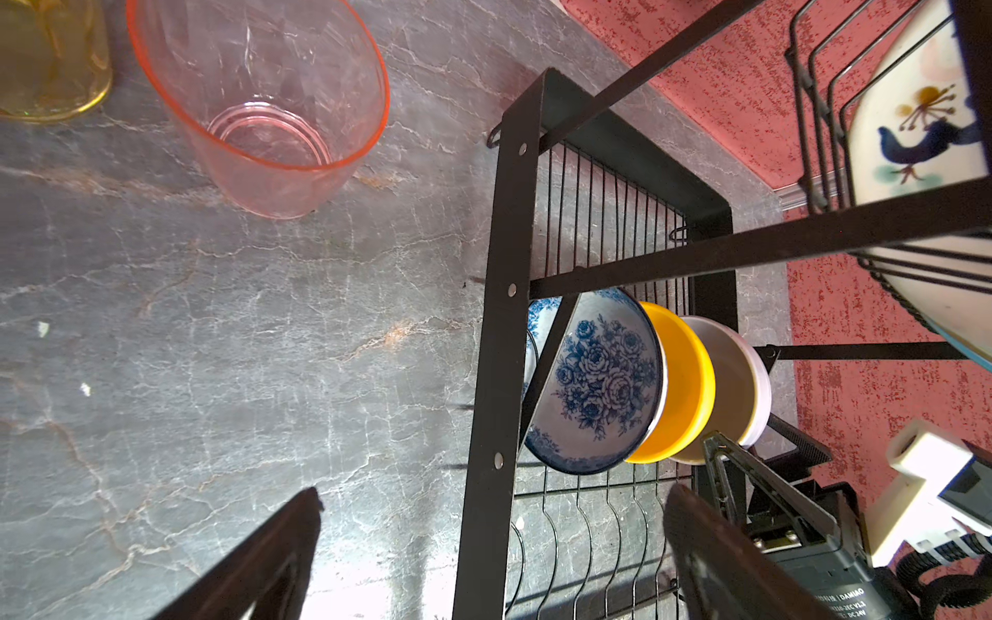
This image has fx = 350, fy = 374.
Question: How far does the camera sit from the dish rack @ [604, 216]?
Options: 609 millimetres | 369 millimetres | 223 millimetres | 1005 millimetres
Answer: 369 millimetres

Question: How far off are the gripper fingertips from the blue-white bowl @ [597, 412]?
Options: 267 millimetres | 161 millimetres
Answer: 161 millimetres

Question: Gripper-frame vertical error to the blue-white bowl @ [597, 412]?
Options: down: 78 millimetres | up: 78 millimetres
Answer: down: 78 millimetres

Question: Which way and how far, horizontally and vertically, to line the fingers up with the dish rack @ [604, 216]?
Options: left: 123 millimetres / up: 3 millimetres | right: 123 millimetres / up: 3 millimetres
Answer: right: 123 millimetres / up: 3 millimetres

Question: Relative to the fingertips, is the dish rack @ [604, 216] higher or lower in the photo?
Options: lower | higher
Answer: higher

